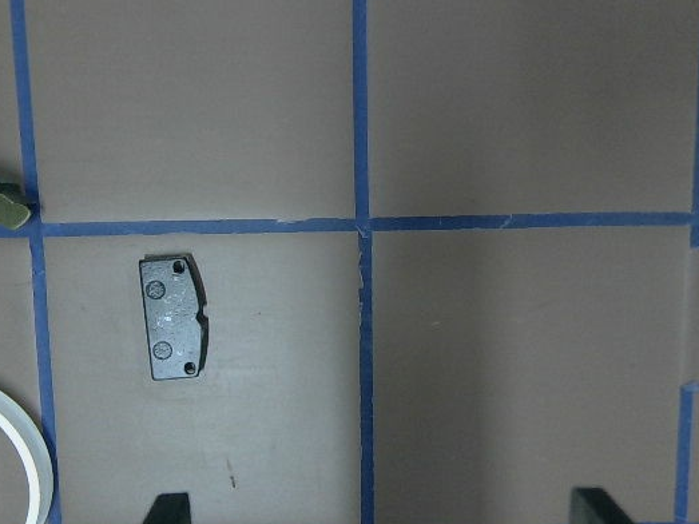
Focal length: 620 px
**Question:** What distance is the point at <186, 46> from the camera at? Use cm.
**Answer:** About 43.6 centimeters.

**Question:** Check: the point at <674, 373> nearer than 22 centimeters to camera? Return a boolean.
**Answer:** False

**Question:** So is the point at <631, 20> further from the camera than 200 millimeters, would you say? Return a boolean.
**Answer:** True

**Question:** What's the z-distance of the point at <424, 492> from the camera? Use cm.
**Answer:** About 47.2 centimeters.

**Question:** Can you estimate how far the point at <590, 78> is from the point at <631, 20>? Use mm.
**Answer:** About 48 millimeters.

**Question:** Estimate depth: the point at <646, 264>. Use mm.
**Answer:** About 460 millimeters.

